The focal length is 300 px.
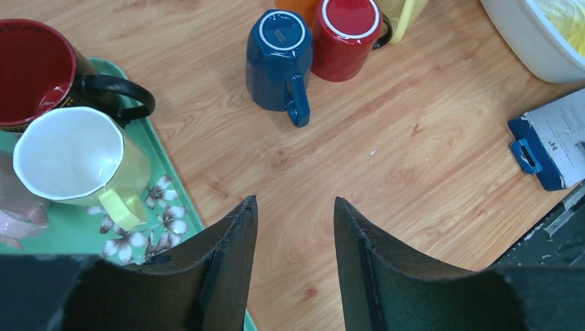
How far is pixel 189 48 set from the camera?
0.408 metres

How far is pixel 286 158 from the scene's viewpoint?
1.282 feet

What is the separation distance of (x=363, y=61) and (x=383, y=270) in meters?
0.372

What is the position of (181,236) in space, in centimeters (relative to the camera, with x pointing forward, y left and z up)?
(35.0, 13.8, -8.1)

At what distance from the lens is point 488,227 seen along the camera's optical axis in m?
0.404

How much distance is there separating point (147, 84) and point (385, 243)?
1.302 ft

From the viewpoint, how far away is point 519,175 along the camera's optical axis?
0.427 m

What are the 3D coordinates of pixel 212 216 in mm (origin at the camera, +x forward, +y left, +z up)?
(364, 104, -58)

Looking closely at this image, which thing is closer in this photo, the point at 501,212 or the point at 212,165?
the point at 212,165

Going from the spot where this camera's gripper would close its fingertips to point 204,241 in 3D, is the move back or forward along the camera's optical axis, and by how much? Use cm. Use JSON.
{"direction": "back", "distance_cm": 6.0}

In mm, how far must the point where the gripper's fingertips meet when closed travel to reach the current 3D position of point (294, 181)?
236

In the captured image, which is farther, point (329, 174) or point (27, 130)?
point (329, 174)

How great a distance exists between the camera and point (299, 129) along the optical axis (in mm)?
402

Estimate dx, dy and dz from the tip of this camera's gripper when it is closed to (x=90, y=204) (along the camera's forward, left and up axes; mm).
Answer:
(124, 190, -16)

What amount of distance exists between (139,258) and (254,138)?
196 millimetres

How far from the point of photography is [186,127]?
38.4 cm

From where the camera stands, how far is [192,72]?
0.401 m

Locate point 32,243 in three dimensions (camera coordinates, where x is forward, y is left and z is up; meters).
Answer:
(0.329, 0.295, -0.083)

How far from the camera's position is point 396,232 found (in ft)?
1.270

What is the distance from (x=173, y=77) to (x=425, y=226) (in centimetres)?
38.9

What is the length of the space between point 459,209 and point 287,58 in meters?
0.302

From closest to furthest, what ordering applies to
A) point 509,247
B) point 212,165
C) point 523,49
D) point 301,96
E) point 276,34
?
point 276,34, point 301,96, point 212,165, point 509,247, point 523,49

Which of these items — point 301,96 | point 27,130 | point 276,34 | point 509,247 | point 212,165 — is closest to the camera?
point 27,130

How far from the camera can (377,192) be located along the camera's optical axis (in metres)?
0.396

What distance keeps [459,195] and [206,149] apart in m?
0.345

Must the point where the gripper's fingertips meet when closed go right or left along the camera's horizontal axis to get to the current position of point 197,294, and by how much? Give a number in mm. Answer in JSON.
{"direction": "left", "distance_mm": 19}
